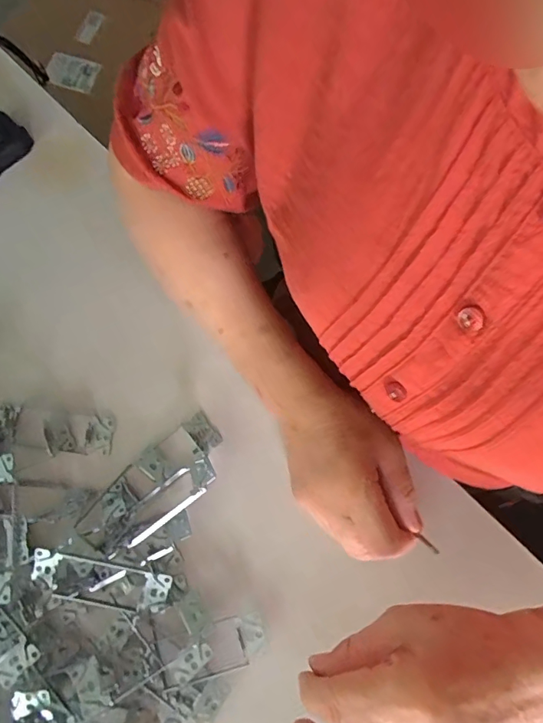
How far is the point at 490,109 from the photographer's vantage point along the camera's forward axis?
18.5cm

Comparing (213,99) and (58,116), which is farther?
(58,116)

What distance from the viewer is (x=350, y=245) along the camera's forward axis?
0.243 meters

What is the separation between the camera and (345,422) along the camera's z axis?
337 millimetres

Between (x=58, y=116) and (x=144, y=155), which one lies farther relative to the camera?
(x=58, y=116)

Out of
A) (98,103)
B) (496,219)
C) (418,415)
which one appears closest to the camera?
(496,219)

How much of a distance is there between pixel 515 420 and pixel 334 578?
208 mm

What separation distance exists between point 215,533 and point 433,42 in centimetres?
34.2

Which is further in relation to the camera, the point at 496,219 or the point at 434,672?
the point at 434,672

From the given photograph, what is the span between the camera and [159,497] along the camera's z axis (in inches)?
14.97

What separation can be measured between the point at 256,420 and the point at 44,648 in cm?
24.3

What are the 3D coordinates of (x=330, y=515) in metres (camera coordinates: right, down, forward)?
(0.043, 0.115, 0.333)

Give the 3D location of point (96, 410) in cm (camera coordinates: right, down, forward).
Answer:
(-15.7, 4.4, 39.3)

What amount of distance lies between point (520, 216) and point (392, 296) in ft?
0.219

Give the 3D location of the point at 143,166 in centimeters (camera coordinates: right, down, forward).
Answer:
(-9.1, -13.8, 31.9)

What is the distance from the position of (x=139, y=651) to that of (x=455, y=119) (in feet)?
1.298

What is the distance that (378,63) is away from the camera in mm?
211

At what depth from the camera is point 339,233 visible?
24.5 cm

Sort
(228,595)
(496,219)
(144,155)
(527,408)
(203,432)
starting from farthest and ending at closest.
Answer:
(203,432) → (228,595) → (144,155) → (527,408) → (496,219)

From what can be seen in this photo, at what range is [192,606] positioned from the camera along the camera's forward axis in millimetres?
339

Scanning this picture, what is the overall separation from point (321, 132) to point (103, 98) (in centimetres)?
94.5

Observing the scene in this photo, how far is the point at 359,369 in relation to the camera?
11.11 inches

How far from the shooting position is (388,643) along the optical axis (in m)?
0.264
